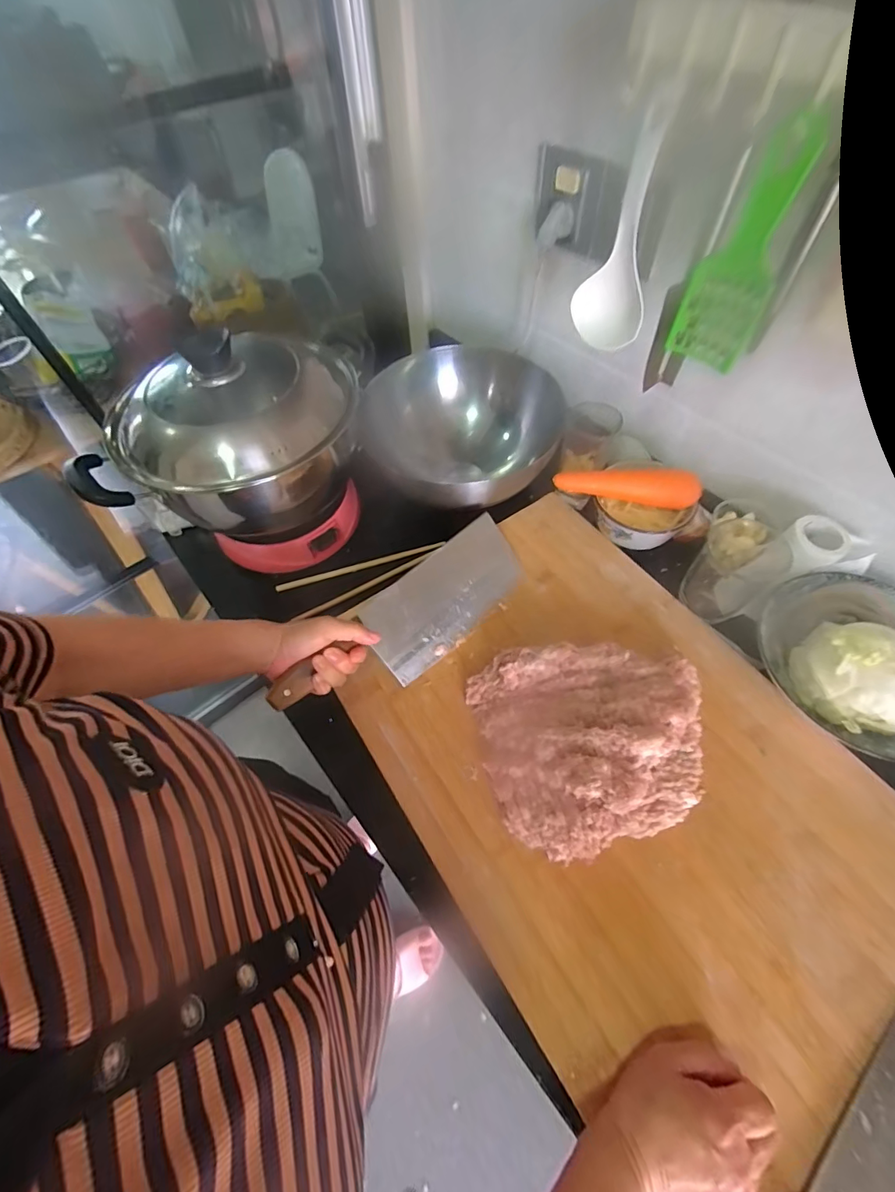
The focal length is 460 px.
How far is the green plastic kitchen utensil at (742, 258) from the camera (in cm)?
36.9
